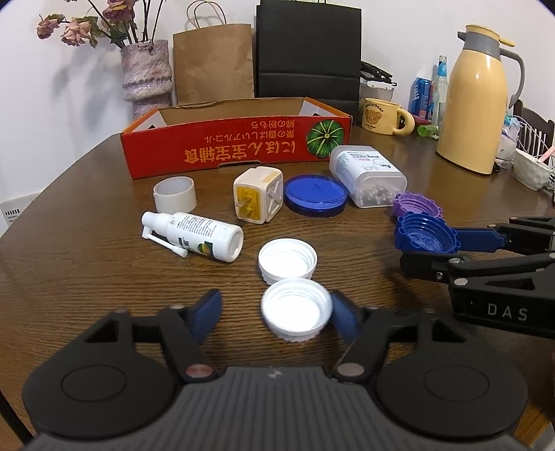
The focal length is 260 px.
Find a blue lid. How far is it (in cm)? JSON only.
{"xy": [321, 196], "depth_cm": 25.9}
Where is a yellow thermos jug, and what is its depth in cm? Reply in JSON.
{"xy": [477, 93], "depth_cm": 32.2}
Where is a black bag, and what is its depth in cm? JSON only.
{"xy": [307, 44], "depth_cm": 49.2}
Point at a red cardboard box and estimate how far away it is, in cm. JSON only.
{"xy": [184, 138], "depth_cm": 31.1}
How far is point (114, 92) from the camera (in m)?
0.569
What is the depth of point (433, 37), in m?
0.553
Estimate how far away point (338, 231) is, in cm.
23.3
